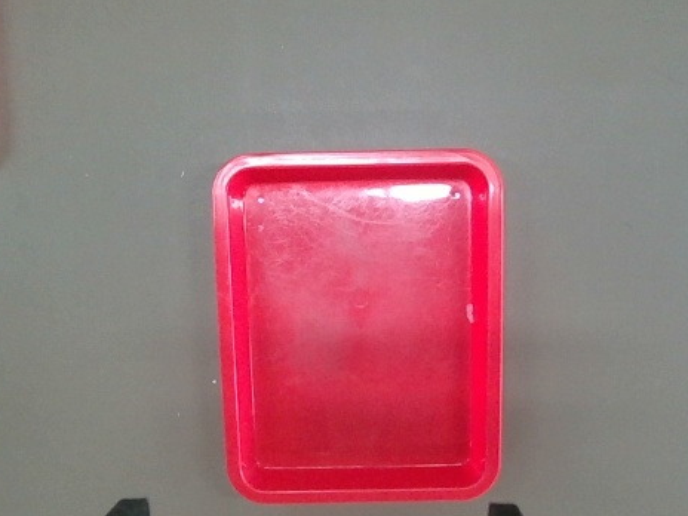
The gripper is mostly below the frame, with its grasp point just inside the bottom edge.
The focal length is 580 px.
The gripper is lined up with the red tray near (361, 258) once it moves 0.5 inches to the right and 2.3 inches up.
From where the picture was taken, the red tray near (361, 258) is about 22.0 inches away.
